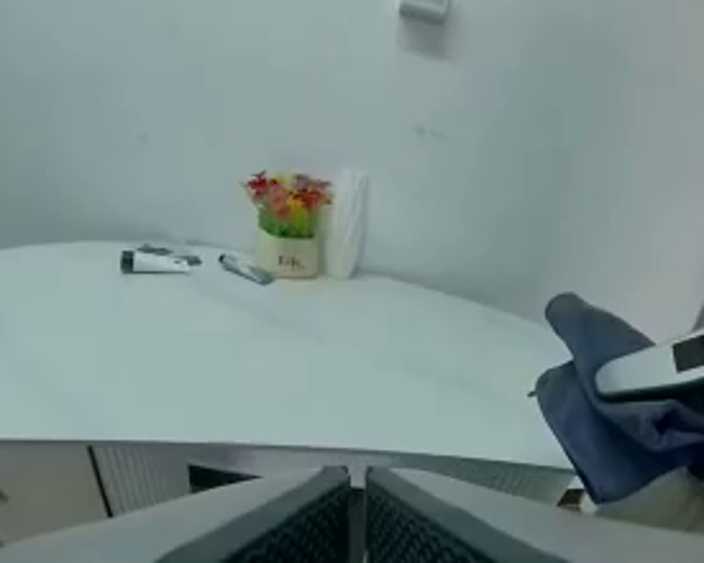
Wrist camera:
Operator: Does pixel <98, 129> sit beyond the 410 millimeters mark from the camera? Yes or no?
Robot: yes
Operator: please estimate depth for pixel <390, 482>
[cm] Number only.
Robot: 9.9
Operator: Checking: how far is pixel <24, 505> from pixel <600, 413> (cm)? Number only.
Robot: 61.6
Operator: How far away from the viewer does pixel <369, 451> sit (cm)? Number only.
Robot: 35.8
